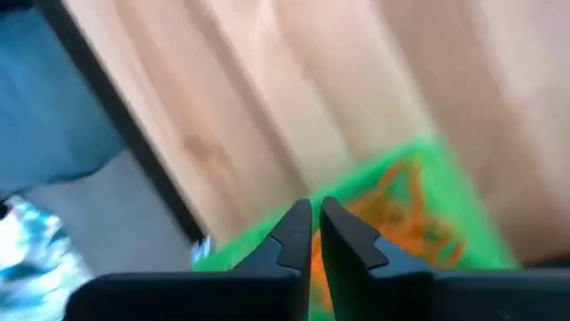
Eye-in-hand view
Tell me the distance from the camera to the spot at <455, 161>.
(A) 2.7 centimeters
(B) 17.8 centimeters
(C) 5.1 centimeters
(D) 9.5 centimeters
(B)
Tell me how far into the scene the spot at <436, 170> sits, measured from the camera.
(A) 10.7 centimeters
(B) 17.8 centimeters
(B)
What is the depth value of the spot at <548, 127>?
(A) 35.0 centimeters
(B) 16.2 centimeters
(B)
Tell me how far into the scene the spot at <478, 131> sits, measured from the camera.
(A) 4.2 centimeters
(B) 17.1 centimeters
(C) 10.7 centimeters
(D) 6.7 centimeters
(B)
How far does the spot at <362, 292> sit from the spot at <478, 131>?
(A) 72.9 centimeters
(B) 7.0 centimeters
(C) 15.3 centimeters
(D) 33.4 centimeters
(C)
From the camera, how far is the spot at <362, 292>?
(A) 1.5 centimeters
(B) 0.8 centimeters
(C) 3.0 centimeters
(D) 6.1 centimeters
(D)
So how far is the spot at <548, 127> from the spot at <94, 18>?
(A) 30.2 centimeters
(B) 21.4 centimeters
(A)
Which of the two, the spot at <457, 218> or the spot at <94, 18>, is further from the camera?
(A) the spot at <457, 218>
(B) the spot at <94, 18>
(B)
